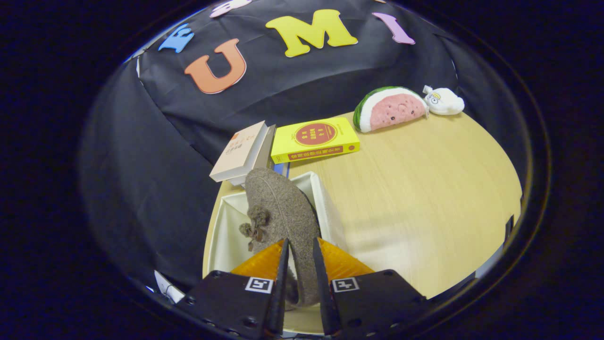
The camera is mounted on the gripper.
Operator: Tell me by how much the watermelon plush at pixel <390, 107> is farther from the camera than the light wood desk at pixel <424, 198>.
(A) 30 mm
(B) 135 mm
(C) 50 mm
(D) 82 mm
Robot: B
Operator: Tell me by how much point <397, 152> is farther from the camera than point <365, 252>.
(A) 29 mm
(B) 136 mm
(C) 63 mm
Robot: B
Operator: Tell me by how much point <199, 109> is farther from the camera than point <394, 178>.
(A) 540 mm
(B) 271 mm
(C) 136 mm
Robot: B
